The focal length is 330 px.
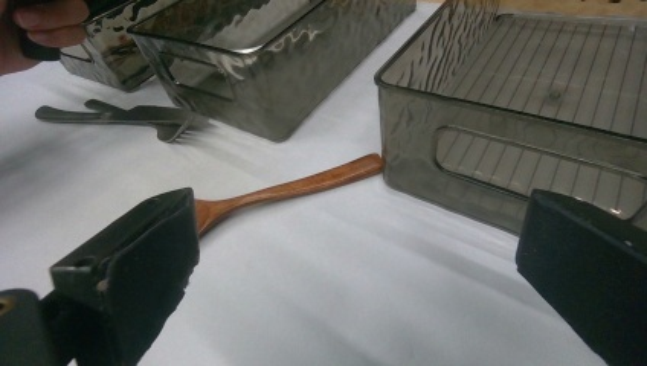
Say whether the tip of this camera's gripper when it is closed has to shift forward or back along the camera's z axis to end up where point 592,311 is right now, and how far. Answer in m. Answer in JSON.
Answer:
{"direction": "back", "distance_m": 0.045}

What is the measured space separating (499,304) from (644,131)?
0.512ft

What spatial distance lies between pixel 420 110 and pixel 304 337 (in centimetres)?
12.3

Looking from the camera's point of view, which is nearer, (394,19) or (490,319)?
(490,319)

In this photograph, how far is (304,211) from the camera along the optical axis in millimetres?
214

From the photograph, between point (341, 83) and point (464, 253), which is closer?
point (464, 253)

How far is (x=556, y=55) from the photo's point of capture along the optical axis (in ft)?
0.90

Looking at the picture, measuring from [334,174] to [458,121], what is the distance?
0.09 m

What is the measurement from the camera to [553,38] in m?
0.29

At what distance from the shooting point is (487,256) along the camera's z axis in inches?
6.80

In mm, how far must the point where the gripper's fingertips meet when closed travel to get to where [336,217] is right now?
96

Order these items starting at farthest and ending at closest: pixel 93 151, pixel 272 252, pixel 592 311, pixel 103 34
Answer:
pixel 103 34, pixel 93 151, pixel 272 252, pixel 592 311

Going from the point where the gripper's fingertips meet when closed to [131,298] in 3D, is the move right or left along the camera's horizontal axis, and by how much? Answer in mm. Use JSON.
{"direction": "left", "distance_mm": 44}

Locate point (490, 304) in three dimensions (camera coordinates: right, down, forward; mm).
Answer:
(80, 58, 157)

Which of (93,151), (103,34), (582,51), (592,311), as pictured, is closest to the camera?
(592,311)

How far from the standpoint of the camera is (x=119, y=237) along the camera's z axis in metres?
0.06

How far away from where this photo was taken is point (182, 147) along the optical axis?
281 millimetres

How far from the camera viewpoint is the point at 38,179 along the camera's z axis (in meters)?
0.28

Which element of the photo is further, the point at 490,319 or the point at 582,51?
the point at 582,51

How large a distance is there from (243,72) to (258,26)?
207 millimetres

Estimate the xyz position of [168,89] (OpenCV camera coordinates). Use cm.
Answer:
(-14.5, -8.8, 30.9)

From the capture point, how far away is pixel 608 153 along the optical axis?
12.0 cm

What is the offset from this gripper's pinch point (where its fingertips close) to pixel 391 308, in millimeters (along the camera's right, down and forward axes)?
(25, 56, 52)

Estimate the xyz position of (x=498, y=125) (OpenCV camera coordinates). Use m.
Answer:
(0.073, -0.024, 0.137)

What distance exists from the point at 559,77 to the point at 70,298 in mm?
317

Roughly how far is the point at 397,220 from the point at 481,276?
0.175ft

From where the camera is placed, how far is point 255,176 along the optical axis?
243mm
